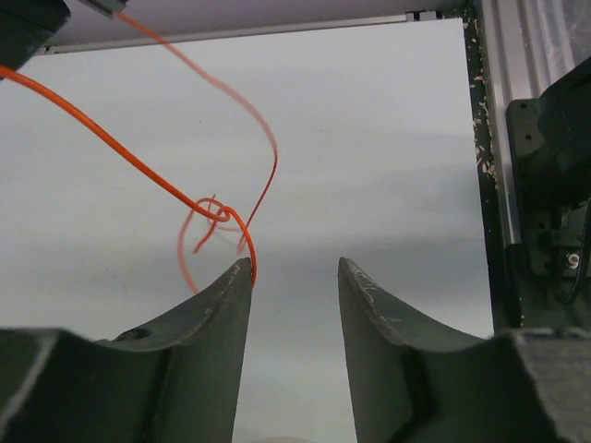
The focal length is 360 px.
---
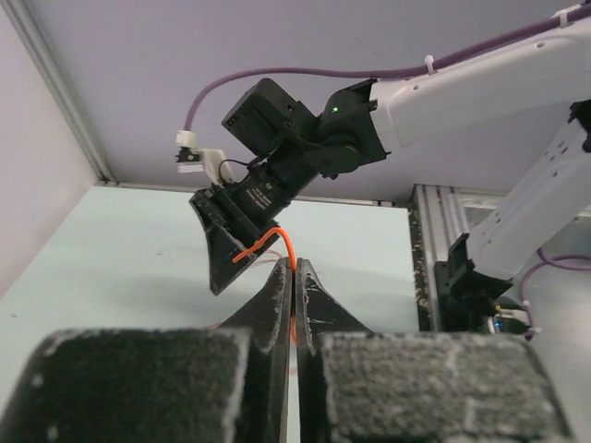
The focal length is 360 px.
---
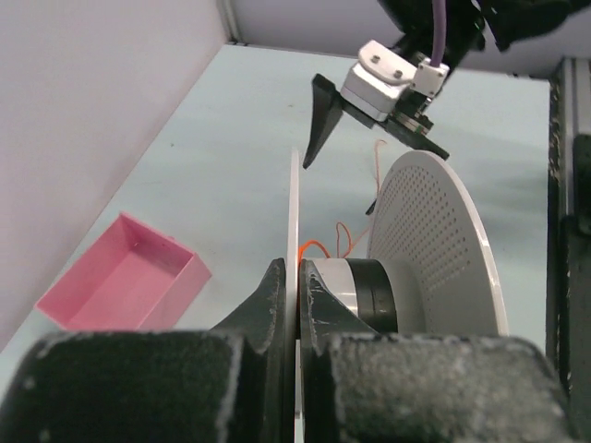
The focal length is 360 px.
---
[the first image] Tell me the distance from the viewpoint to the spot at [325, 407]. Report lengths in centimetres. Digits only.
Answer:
34.0
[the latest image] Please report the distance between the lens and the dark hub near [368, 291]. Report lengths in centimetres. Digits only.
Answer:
16.6
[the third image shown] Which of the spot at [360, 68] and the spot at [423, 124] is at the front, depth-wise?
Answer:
spot at [360, 68]
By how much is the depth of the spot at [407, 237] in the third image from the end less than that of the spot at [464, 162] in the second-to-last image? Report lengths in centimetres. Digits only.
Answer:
34.5
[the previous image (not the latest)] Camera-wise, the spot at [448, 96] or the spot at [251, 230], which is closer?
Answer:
spot at [448, 96]
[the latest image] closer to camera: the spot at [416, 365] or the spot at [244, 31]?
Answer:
spot at [416, 365]
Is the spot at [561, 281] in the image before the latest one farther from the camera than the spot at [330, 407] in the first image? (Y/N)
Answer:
Y
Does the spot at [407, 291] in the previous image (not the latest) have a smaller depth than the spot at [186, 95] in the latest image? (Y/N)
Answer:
Y
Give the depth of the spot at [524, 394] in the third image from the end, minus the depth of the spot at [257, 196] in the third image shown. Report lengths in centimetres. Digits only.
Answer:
-58.2
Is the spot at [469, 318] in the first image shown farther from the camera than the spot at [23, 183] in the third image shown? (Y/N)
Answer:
N
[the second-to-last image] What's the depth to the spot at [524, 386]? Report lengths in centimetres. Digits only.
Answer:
3.1
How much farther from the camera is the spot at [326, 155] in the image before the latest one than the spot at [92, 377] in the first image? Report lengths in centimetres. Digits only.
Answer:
31.1
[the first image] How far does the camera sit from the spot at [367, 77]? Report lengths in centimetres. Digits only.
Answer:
46.0
